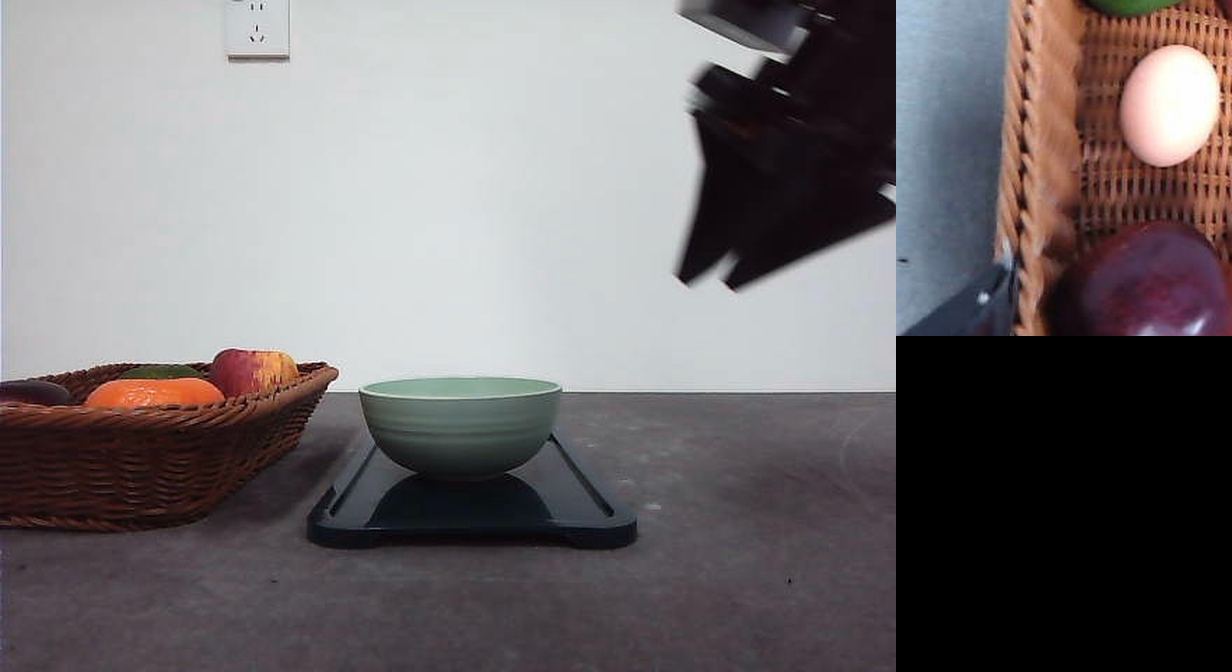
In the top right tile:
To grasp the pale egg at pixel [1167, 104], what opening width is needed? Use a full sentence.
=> From the image, the width of the pale egg at pixel [1167, 104] is estimated at 4.4 cm.
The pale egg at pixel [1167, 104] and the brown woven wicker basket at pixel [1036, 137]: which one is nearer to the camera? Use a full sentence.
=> Of the pale egg at pixel [1167, 104] and the brown woven wicker basket at pixel [1036, 137], the camera is closer to the brown woven wicker basket.
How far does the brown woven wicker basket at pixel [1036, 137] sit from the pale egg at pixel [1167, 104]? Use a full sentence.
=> The straight-line distance between the pale egg at pixel [1167, 104] and the brown woven wicker basket at pixel [1036, 137] is 6.4 cm.
